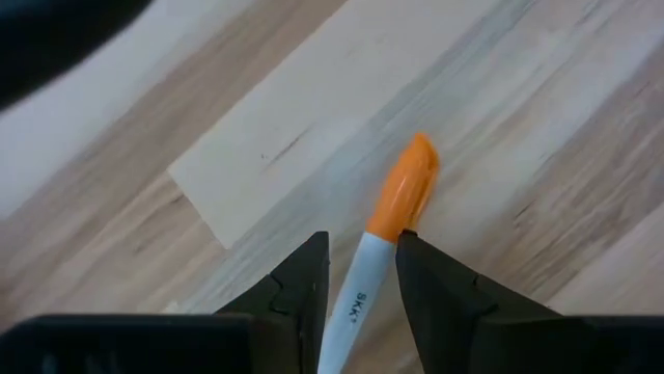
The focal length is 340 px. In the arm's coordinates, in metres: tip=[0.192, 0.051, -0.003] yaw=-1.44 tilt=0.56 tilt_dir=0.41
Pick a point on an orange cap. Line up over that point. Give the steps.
Orange cap: at (408, 187)
Going straight down, the gripper lands at: (366, 249)
Gap right in the picture ≈ 0.015 m
Gap up in the picture ≈ 0.020 m
Picture right, in the arm's axes = (cos(yaw), sin(yaw)) = (cos(-1.44), sin(-1.44)) = (0.130, -0.991)
Picture up, in the arm's axes = (-sin(yaw), cos(yaw)) = (0.991, 0.130)
Move = gap right × picture right + gap up × picture up = 0.015 × (0.130, -0.991) + 0.020 × (0.991, 0.130) = (0.022, -0.012) m
Target = tip + move = (0.192, 0.051) + (0.022, -0.012) = (0.214, 0.039) m
Length of the move = √(0.022² + (-0.012)²) = 0.025 m
Lined up before moving (within 0.02 m)? 0.025 ≥ 0.02, so no
